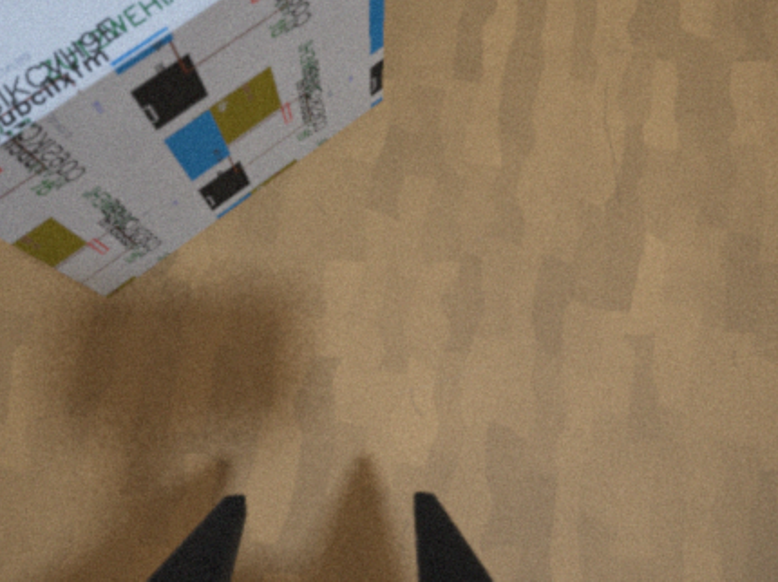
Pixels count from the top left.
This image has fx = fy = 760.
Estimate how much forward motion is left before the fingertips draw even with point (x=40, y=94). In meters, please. ~0.006 m
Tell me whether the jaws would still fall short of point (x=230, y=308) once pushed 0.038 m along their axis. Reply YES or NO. YES
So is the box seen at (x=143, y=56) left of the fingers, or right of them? Left
